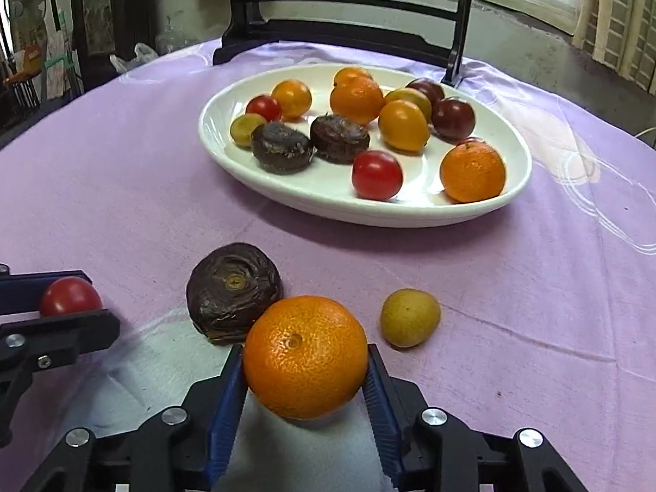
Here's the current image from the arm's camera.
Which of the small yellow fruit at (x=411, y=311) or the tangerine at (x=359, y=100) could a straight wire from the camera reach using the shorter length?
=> The small yellow fruit.
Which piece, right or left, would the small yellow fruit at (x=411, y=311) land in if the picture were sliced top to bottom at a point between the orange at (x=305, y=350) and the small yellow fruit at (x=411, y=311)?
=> Right.
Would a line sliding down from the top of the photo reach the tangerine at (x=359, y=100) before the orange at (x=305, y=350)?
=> Yes.
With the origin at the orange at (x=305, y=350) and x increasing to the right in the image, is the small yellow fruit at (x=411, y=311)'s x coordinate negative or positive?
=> Positive.
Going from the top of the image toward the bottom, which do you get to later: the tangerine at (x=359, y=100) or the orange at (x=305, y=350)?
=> The orange.
